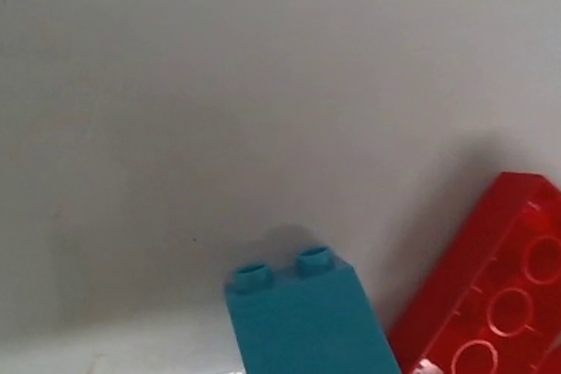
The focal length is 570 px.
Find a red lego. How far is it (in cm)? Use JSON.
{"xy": [525, 256], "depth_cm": 14.3}
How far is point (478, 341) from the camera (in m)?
0.143
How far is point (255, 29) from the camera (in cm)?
13.7
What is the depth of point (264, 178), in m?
0.143
